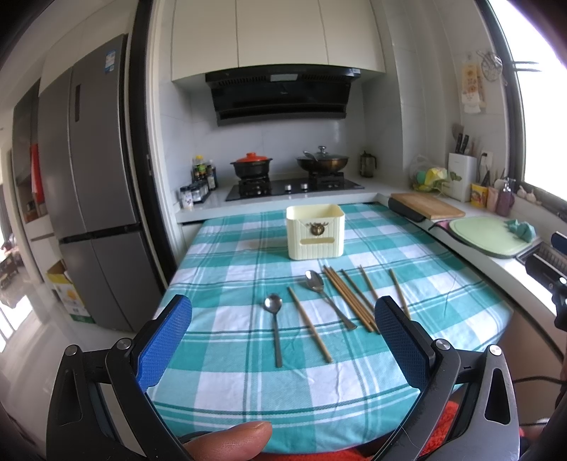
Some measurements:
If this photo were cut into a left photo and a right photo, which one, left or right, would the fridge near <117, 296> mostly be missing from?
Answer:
right
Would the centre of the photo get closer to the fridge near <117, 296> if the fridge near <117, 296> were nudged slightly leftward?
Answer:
no
